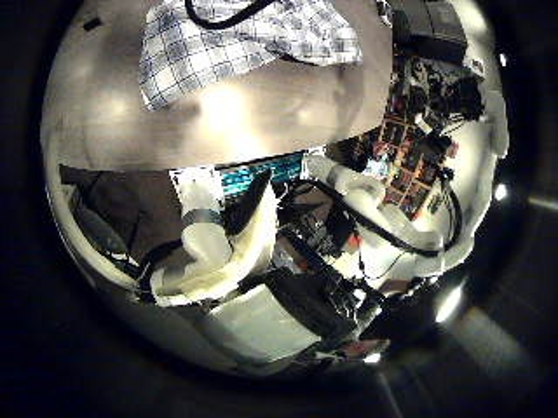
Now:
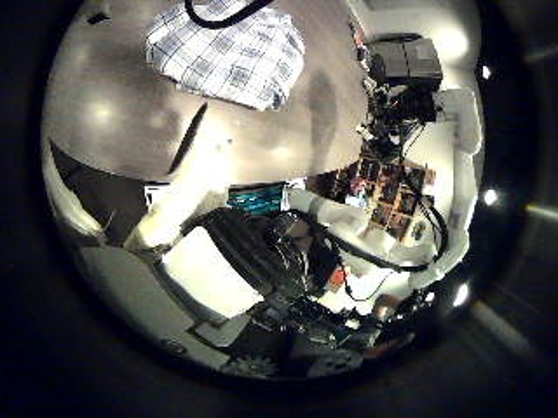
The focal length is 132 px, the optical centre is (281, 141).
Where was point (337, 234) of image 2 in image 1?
[355, 207]
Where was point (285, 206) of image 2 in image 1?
[304, 174]
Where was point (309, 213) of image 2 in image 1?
[328, 182]
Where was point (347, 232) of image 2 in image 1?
[365, 203]
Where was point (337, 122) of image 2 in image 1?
[361, 86]
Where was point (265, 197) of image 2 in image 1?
[285, 166]
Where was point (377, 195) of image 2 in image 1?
[399, 160]
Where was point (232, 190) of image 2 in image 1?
[254, 162]
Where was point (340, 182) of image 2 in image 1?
[362, 144]
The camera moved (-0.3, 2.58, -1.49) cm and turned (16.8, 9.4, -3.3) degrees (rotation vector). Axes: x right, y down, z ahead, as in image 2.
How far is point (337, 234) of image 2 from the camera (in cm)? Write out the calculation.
In image 1: (355, 207)
Lens distortion: too large to triangulate
Depth by eye ≈ 29.6 cm
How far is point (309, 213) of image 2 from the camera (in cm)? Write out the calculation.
In image 1: (328, 182)
Lens distortion: too large to triangulate
Depth by eye ≈ 43.6 cm
